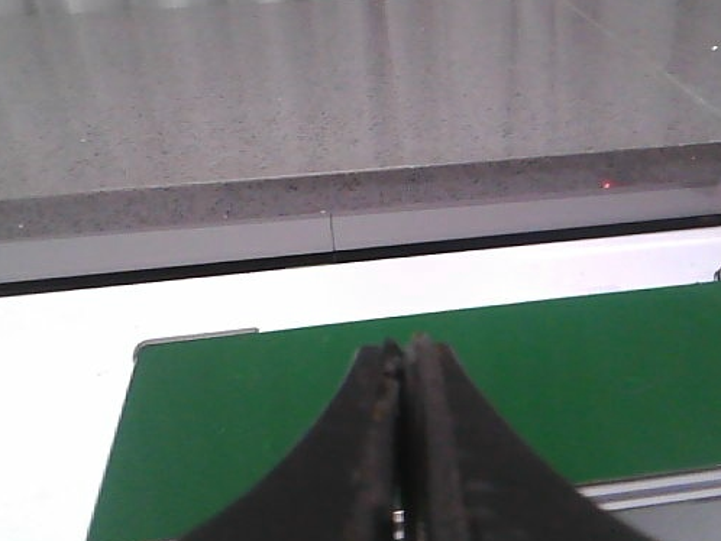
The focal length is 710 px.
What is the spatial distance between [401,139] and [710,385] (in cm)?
35.4

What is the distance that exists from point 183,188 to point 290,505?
559 mm

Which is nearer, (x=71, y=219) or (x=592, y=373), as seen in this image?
(x=592, y=373)

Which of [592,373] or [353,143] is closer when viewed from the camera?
[592,373]

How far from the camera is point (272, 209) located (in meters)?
0.62

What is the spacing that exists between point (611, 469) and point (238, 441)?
0.20 metres

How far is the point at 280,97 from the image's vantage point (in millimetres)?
764

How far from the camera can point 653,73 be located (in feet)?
2.50

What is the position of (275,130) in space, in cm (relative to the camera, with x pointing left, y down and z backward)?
(8.2, -13.6, -68.8)

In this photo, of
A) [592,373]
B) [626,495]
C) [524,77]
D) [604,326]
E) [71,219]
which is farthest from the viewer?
[524,77]

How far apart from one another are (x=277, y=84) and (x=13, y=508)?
50.6 cm

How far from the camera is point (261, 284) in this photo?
2.097ft

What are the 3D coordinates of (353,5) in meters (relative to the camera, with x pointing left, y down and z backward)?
(0.011, -0.420, -1.105)

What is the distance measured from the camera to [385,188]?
2.026 feet

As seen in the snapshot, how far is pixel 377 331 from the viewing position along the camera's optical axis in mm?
466

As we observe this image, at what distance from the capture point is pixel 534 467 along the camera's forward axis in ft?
0.26

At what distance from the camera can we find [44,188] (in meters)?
0.61

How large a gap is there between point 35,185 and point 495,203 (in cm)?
39.7

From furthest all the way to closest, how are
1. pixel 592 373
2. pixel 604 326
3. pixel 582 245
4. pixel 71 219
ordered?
pixel 582 245 > pixel 71 219 > pixel 604 326 > pixel 592 373

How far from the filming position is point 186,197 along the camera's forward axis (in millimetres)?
611

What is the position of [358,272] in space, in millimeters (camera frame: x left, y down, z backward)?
(2, 2, -643)

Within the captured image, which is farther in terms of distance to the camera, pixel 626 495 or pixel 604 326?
pixel 604 326

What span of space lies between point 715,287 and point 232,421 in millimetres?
328
